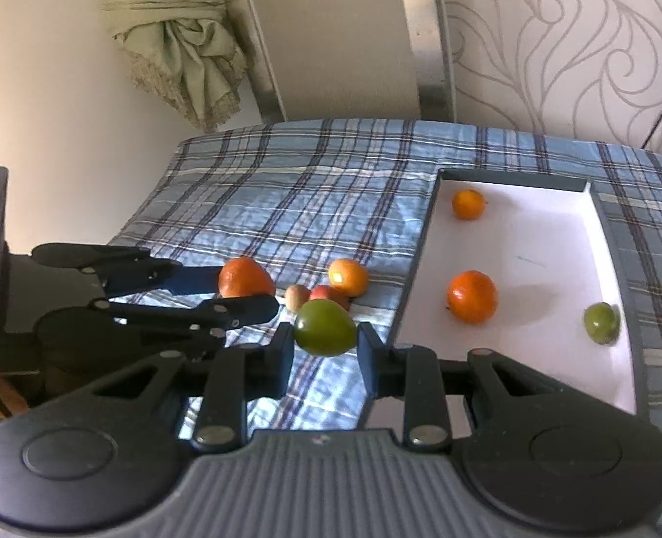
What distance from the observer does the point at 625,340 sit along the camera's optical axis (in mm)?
192

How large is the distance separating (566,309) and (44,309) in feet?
1.143

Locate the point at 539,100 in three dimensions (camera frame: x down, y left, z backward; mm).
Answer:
(-290, -374, -517)

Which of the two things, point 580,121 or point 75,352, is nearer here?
point 75,352

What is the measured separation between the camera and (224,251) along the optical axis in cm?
41.2

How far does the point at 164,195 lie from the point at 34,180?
25.3cm

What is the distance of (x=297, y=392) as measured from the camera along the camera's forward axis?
0.256 m

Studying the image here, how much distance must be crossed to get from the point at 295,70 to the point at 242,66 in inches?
4.13

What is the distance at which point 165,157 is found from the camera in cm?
66.9

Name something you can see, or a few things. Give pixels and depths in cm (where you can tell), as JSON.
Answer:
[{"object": "green fruit", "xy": [602, 323], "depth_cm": 20.9}, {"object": "bunched green curtain", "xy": [176, 38], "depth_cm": 52.5}, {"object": "small brown fruit", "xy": [295, 295]}, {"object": "red fruit", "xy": [328, 293]}, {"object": "grey tray", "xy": [415, 273], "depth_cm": 28.3}]

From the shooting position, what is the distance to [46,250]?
17.5cm

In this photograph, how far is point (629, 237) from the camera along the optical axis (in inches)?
11.34

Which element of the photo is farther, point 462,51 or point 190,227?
point 462,51

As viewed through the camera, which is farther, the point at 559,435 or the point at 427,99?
the point at 427,99

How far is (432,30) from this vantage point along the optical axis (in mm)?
462

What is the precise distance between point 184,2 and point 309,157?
1.250 ft

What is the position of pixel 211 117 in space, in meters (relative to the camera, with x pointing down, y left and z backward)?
(-0.300, 0.238, -0.652)

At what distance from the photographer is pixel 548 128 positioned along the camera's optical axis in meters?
0.544
